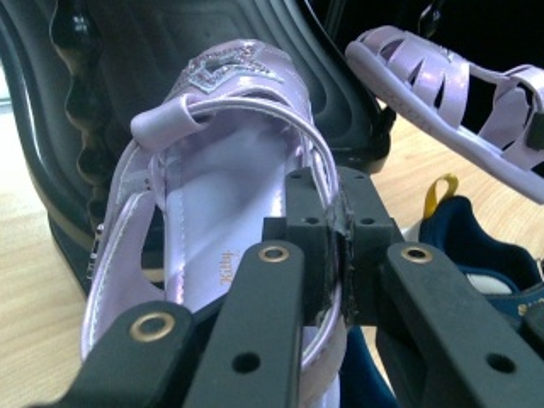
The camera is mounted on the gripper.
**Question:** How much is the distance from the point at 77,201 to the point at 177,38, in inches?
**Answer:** About 6.0in

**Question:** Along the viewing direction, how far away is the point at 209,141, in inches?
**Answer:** About 5.6in

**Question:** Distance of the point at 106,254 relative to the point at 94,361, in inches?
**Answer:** About 2.7in

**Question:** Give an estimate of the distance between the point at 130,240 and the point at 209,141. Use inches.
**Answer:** About 1.8in

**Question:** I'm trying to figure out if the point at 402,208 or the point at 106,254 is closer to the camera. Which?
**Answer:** The point at 106,254

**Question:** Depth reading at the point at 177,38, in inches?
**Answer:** About 11.0in

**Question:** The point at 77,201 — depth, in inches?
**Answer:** About 7.6in

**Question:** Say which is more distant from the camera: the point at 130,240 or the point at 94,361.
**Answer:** The point at 130,240

